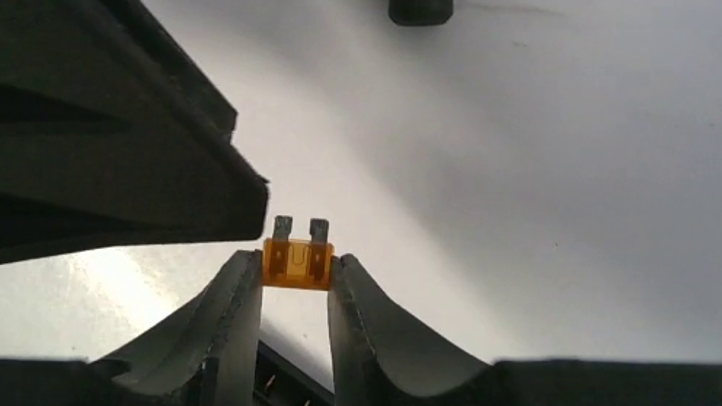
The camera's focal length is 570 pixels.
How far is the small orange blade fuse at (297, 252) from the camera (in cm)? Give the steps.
Physical size ≈ 1.8 cm
Opposite edges: (263, 251), (332, 255)
Size in the image = √((332 − 263)² + (255 − 251)²) = 69 px
Distance from the camera = focal length × physical size ÷ size in the image = 570 × 1.8 ÷ 69 = 14.9 cm
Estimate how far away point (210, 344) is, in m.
0.085
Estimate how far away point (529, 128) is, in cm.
19.0
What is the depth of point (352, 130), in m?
0.201
